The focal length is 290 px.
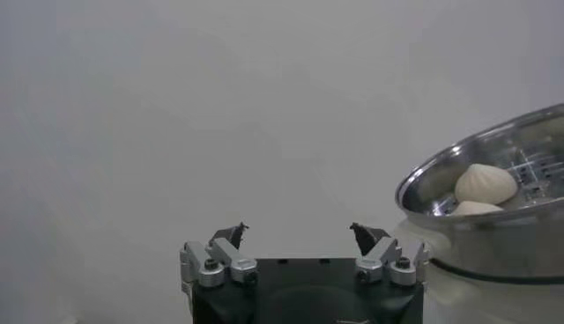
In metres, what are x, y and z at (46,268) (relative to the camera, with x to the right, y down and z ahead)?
(-0.499, 0.223, 0.604)

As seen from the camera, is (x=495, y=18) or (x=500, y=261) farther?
(x=495, y=18)

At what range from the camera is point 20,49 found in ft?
1.853

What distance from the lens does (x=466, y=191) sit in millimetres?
411

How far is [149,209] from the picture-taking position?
60.8cm

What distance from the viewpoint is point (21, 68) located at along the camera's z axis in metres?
0.568

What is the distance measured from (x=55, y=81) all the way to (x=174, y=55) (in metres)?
0.244

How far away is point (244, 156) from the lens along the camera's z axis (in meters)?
0.610

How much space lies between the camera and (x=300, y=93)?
607 millimetres

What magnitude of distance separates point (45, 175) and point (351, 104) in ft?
2.136

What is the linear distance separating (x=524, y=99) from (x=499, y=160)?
320 millimetres

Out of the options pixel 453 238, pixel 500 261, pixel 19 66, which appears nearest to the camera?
pixel 500 261

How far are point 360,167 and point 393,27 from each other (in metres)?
0.304

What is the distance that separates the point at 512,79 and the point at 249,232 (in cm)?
67.2

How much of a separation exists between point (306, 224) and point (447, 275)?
13.20 inches

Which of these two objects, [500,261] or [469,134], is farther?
[469,134]

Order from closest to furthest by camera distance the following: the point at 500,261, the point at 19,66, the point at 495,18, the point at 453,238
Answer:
the point at 500,261 → the point at 453,238 → the point at 19,66 → the point at 495,18

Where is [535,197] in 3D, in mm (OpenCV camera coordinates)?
(327, 45, 372)

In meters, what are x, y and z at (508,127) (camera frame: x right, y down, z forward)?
(0.344, -0.055, 0.437)

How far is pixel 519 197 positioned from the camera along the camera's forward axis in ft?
1.270

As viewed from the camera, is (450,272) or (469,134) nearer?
(450,272)

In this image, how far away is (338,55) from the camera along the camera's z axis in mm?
605

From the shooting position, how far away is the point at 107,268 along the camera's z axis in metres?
0.613
